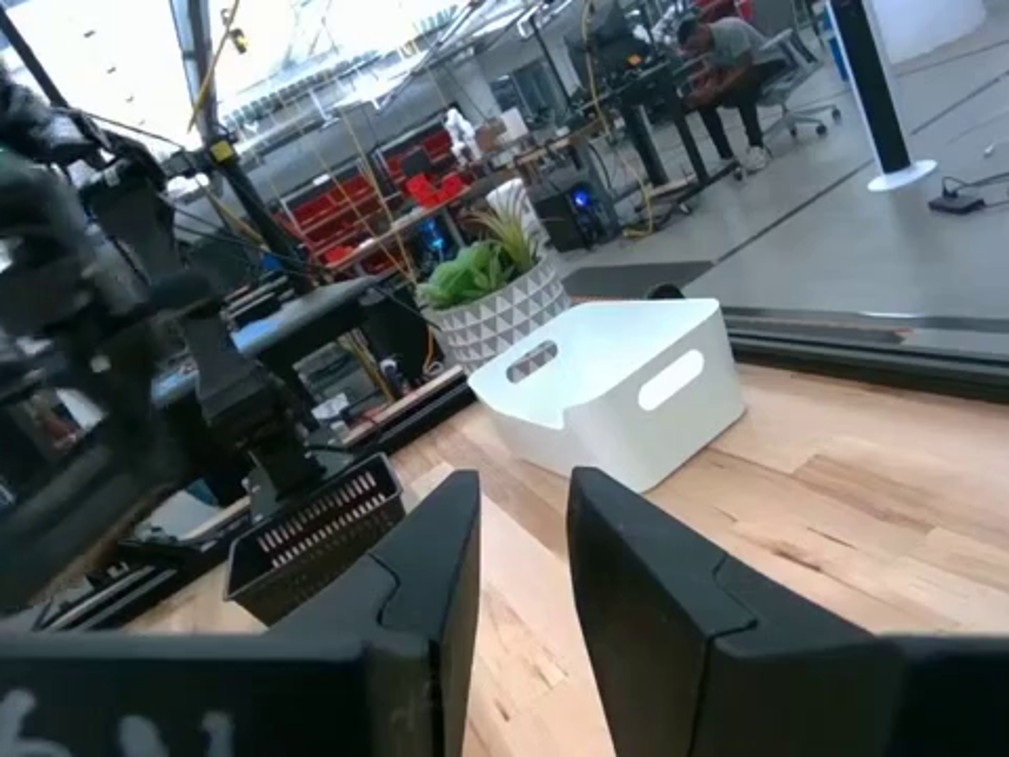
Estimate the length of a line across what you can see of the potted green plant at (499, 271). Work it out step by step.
Real size ≈ 13.9 cm
Edge pixels: (428, 308), (541, 251)
Size in the image = √((541 - 428)² + (308 - 251)²) = 127 px
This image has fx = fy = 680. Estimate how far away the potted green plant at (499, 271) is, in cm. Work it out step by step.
Depth = focal length × real size / size in the image = 680 × 13.9 / 127 = 74.4 cm
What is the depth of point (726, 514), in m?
0.402
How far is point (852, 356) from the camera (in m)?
0.457
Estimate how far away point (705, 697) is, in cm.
6.3
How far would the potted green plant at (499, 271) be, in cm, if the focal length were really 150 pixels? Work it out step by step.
Depth = focal length × real size / size in the image = 150 × 13.9 / 127 = 16.4 cm
